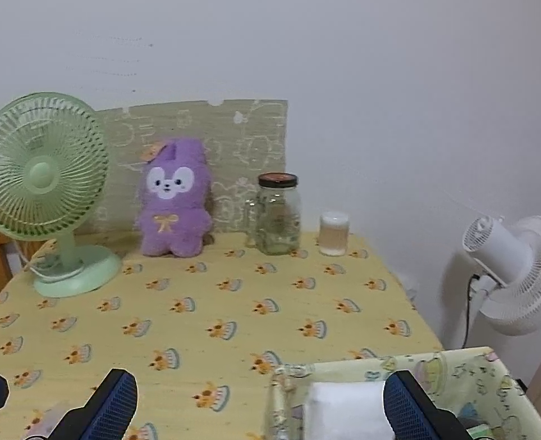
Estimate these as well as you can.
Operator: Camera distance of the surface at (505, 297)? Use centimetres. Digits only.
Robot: 61.3
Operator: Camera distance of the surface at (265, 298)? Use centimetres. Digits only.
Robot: 49.2
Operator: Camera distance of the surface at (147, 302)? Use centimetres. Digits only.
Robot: 47.5
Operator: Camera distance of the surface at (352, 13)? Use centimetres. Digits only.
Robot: 59.8
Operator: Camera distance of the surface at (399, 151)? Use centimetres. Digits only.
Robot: 70.2
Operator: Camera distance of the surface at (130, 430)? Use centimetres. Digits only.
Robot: 26.1
